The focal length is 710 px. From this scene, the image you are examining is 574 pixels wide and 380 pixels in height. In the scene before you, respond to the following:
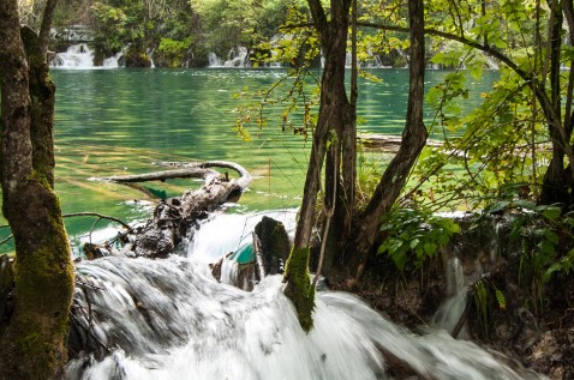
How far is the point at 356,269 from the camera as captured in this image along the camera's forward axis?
4.29 meters

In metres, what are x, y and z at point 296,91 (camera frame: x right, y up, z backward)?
(0.06, 0.62, -4.56)

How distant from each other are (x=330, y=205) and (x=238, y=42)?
39999 millimetres

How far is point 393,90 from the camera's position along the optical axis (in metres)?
23.7

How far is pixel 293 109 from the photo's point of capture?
176 inches

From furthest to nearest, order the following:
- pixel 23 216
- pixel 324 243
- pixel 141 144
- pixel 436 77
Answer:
1. pixel 436 77
2. pixel 141 144
3. pixel 324 243
4. pixel 23 216

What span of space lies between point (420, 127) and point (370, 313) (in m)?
1.12

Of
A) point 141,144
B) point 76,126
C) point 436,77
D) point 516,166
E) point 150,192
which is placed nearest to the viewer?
point 516,166

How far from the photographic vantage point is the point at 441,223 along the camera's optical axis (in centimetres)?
409

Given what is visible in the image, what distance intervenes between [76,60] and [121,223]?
4177cm

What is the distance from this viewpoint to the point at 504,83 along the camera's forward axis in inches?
171

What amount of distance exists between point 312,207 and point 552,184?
1620 mm

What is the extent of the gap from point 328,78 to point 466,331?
1662 millimetres

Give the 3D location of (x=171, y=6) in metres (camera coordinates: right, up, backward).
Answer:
(-7.37, 11.78, -46.79)

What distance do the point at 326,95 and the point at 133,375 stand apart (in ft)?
5.48

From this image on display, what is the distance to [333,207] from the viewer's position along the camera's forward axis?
415 centimetres

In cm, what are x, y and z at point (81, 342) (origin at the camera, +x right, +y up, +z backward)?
(-96, -72, -336)

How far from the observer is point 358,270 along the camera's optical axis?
4.28 metres

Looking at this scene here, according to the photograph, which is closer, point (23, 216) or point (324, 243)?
point (23, 216)

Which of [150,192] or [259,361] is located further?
[150,192]

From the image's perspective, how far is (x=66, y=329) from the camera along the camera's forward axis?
10.9 feet

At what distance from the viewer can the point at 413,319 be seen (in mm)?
4127

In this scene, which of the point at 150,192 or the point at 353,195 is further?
the point at 150,192
